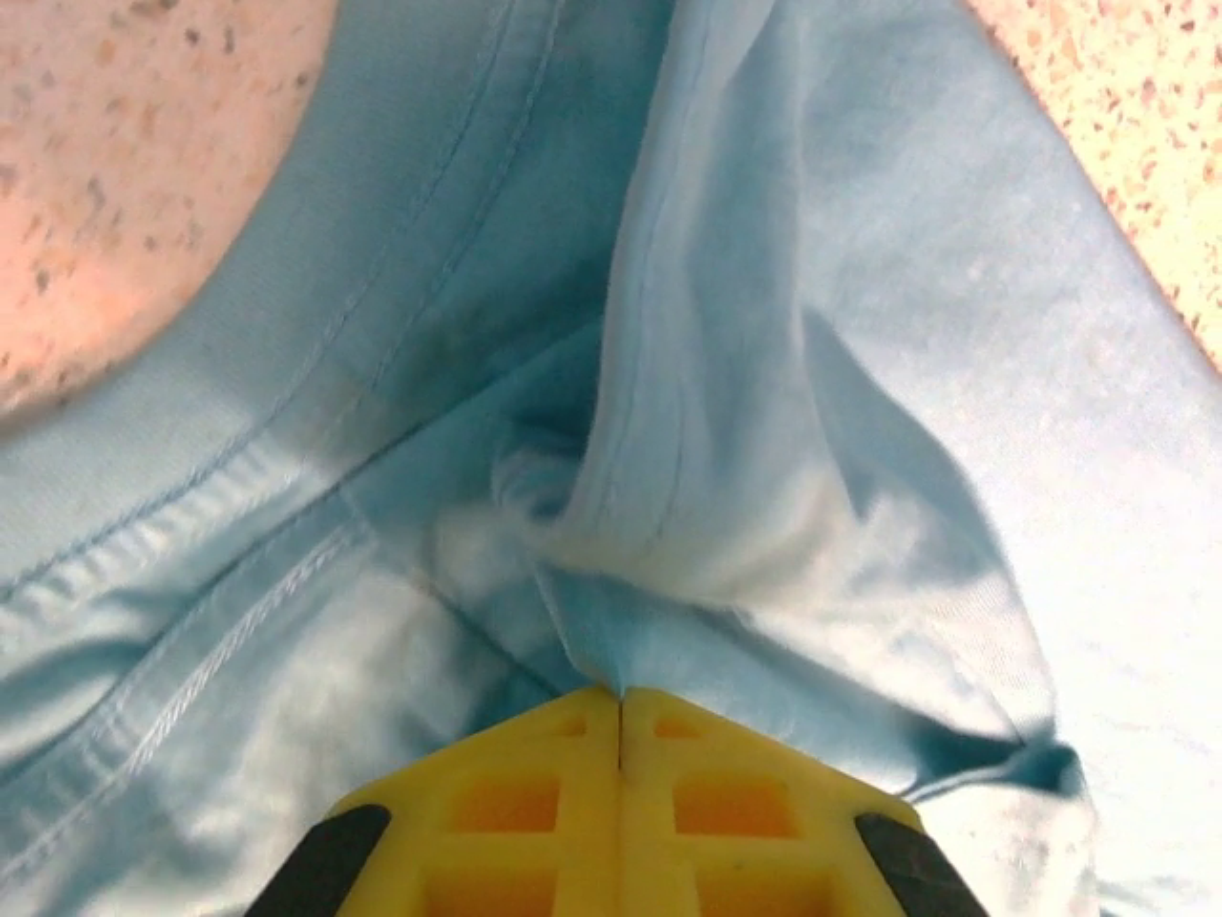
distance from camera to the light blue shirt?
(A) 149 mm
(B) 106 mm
B
